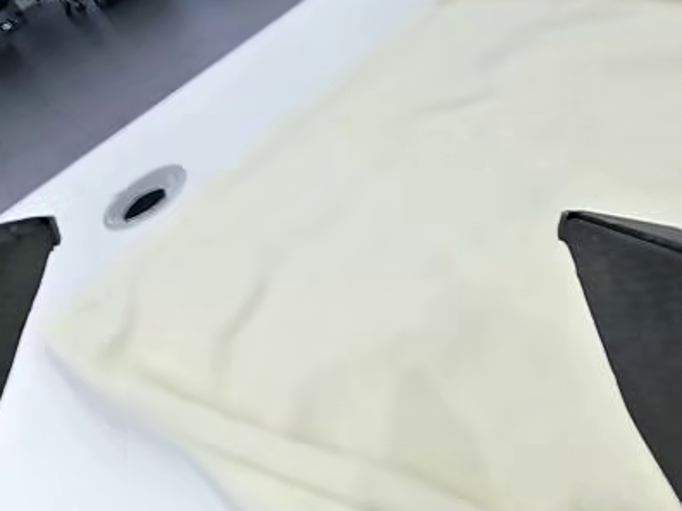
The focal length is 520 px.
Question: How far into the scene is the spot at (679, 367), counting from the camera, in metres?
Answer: 0.068 metres.

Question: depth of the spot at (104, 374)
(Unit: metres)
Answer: 0.242 metres.

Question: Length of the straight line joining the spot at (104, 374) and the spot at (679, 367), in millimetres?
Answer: 233 millimetres.

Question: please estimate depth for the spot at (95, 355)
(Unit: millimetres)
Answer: 255 millimetres.

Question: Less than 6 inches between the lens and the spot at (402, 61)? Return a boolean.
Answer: False

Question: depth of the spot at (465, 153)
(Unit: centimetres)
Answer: 24.8 centimetres.

